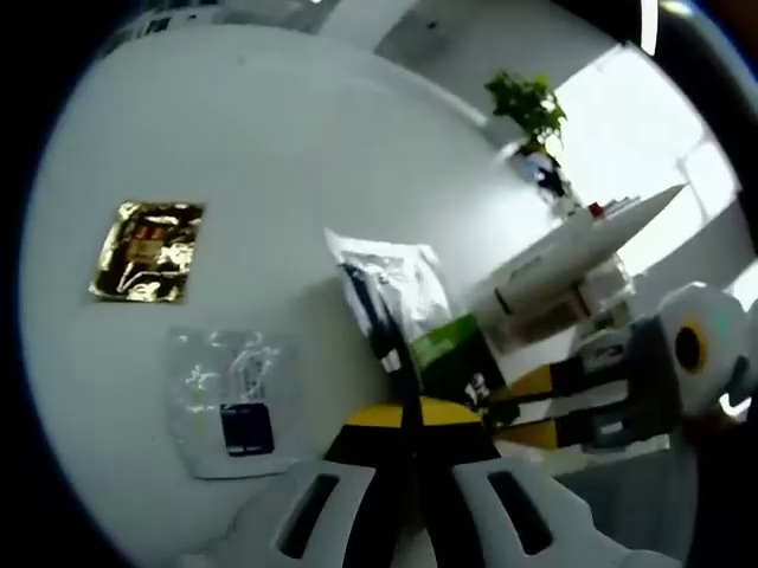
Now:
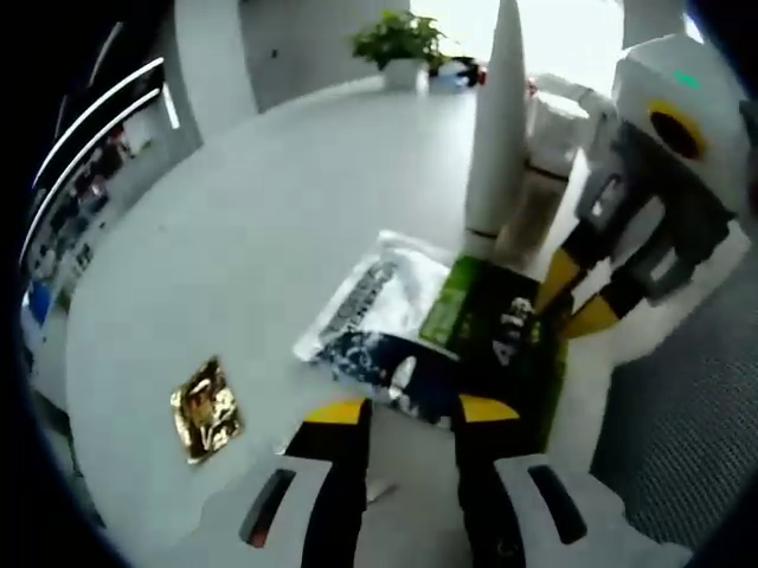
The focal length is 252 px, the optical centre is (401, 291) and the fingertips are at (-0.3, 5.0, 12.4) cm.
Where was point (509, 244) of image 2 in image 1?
[512, 326]
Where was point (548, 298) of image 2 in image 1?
[509, 396]
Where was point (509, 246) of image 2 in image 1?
[510, 327]
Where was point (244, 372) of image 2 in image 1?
[221, 246]
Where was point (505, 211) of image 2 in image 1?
[534, 303]
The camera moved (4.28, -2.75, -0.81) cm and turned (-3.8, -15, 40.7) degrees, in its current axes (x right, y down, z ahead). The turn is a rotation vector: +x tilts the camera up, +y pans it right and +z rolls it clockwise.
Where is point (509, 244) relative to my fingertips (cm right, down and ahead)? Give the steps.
In image 1: (512, 326)
Lens distortion: small
Without the rotation = (512, 326) rotated by (3.8, 15, -40.7) degrees = (587, 195)
Disparity in x = 587 − 509 = 78 px
Pixels from centre = 587 − 401 = 186 px
Depth = (focal length × move right − pixels from centre × move ahead) ÷ disparity = (252 × 4.28 − 186 × (-0.81)) ÷ 78 = (1078.56 − (-150.66)) ÷ 78 = 1229.22 ÷ 78 = 15.8 cm
Right of the camera ≈ 7.3 cm
Down from the camera ≈ -3.2 cm
Offset = (right, down, depth) − fingertips = (7.3, -3.2, 15.8) − (-0.3, 5.0, 12.4) = (7.6, -8.2, 3.4) cm
If I closed now, would that point be between the fingertips? no
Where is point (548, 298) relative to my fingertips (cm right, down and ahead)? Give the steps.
In image 1: (509, 396)
Lens distortion: large, but it has little effect on this depth
Without the rotation = (509, 396) rotated by (3.8, 15, -40.7) degrees = (640, 259)
Disparity in x = 640 − 548 = 92 px
Pixels from centre = 640 − 401 = 239 px
Depth = (focal length × move right − pixels from centre × move ahead) ÷ disparity = (252 × 4.28 − 239 × (-0.81)) ÷ 92 = (1078.56 − (-193.59)) ÷ 92 = 1272.15 ÷ 92 = 13.8 cm
Right of the camera ≈ 9.2 cm
Down from the camera ≈ 0.5 cm
Offset = (right, down, depth) − fingertips = (9.2, 0.5, 13.8) − (-0.3, 5.0, 12.4) = (9.5, -4.5, 1.4) cm
If I closed now, would that point be between the fingertips? no
